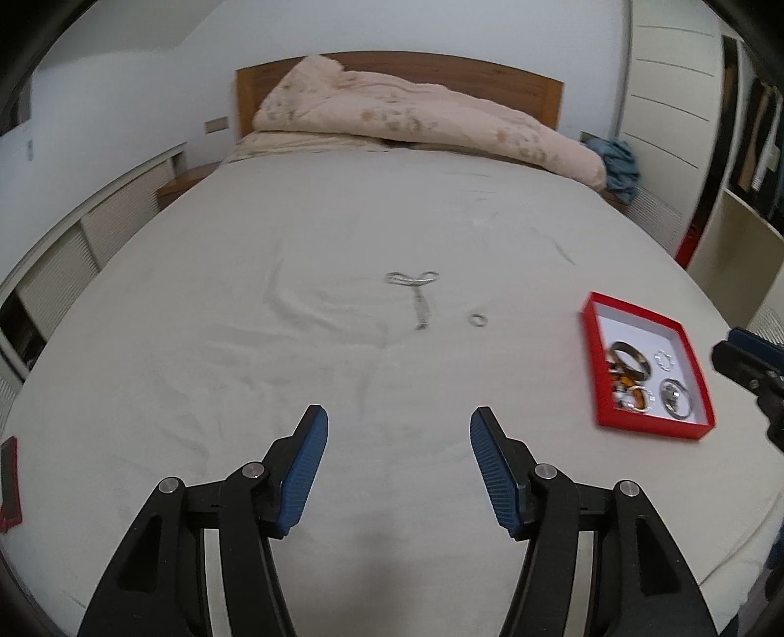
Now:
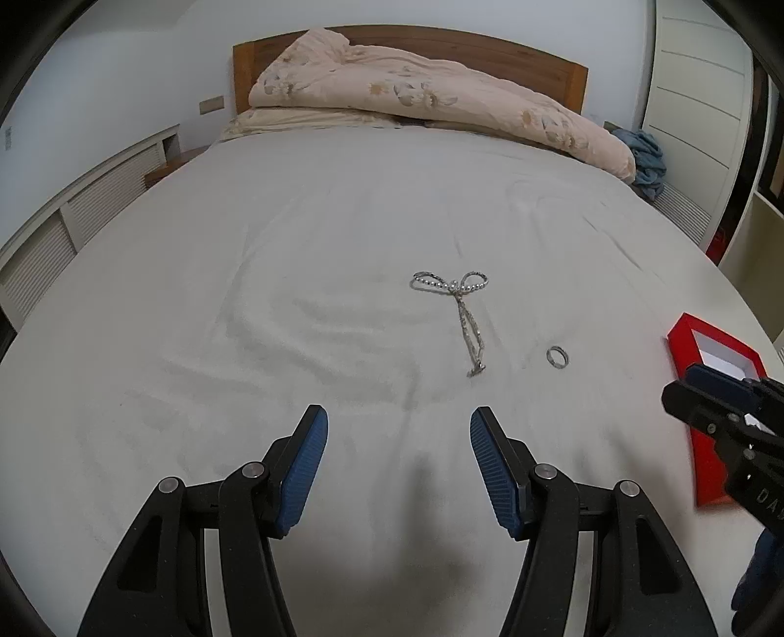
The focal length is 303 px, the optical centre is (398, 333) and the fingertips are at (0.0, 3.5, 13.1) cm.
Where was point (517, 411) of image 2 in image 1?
[441, 355]
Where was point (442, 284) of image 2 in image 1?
[406, 279]
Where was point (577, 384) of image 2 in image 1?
[491, 338]
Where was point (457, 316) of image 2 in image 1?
[413, 298]
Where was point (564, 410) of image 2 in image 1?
[477, 351]
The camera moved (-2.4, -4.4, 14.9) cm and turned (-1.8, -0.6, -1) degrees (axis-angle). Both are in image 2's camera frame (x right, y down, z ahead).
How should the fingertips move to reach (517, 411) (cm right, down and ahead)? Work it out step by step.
In image 1: (441, 355)
Lens distortion: small
Corrected for the turn = (441, 355) rotated by (1.8, 0.6, 1) degrees = (444, 346)
Parallax in x = 444 - 517 = -73 px
Pixels from centre = 444 - 398 = 46 px
Depth = (focal length * move right - pixels from centre * move ahead) / parallax = (303 * (-2.4) - 46 * 14.9) / (-73) = (-727.2 - 685.4) / (-73) = -1412.6 / (-73) = 19.4 cm
Right of the camera ≈ 8.2 cm
Down from the camera ≈ 5.4 cm
Offset = (right, down, depth) - fingertips = (8.2, 5.4, 19.4) - (0.0, 3.5, 13.1) = (8.2, 1.9, 6.3) cm
Between the fingers? no
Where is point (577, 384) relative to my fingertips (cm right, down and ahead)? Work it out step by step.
In image 1: (491, 338)
Lens distortion: too large to triangulate
Depth ≈ 20.2 cm
Right of the camera ≈ 13.9 cm
Down from the camera ≈ 4.0 cm
Offset = (right, down, depth) - fingertips = (13.9, 4.0, 20.2) - (0.0, 3.5, 13.1) = (13.9, 0.5, 7.1) cm
Between the fingers? no
